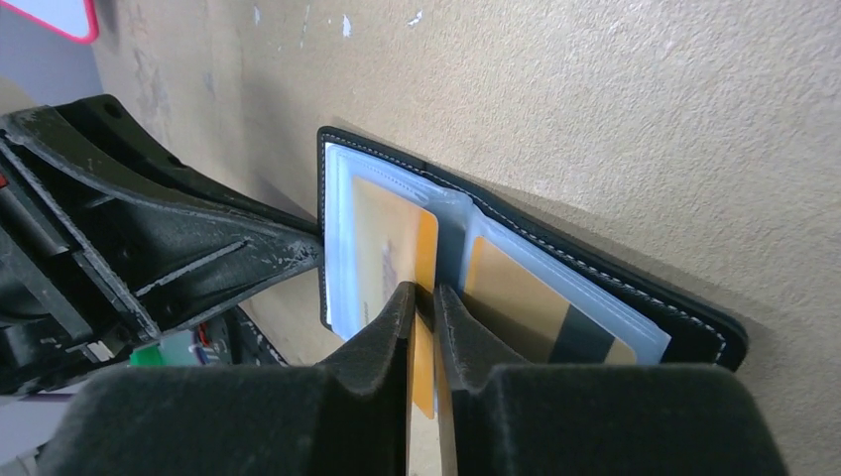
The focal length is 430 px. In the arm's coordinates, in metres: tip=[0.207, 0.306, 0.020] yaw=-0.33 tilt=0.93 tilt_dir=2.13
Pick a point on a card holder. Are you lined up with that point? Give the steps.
Card holder: at (708, 334)
Spot straight below the gripper: (447, 279)
Error right in the image ≈ 0.082 m
Error up in the image ≈ 0.016 m (measured parallel to the ground, though from here the point appears below the landing spot)
Image right, in the arm's axes = (cos(yaw), sin(yaw)) = (cos(-0.33), sin(-0.33)) = (0.946, -0.324)
Image up, in the arm's axes = (-sin(yaw), cos(yaw)) = (0.324, 0.946)
Move = error right * image right + error up * image up = 0.082 * (0.946, -0.324) + 0.016 * (0.324, 0.946) = (0.083, -0.011) m
Goal = tip + move = (0.207, 0.306) + (0.083, -0.011) = (0.290, 0.295) m
Length of the move = sqrt(0.083^2 + (-0.011)^2) = 0.084 m
Lined up (within 0.02 m)? 0.084 >= 0.02, so no
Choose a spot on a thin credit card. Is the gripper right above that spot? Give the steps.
Thin credit card: at (544, 327)
Spot straight below the gripper: (447, 279)
Error right in the image ≈ 0.047 m
Error up in the image ≈ 0.004 m
Image right, in the arm's axes = (cos(yaw), sin(yaw)) = (cos(-0.33), sin(-0.33)) = (0.946, -0.324)
Image up, in the arm's axes = (-sin(yaw), cos(yaw)) = (0.324, 0.946)
Move = error right * image right + error up * image up = 0.047 * (0.946, -0.324) + 0.004 * (0.324, 0.946) = (0.046, -0.011) m
Goal = tip + move = (0.207, 0.306) + (0.046, -0.011) = (0.253, 0.295) m
Length of the move = sqrt(0.046^2 + (-0.011)^2) = 0.047 m
Lined up (within 0.02 m)? 0.047 >= 0.02, so no
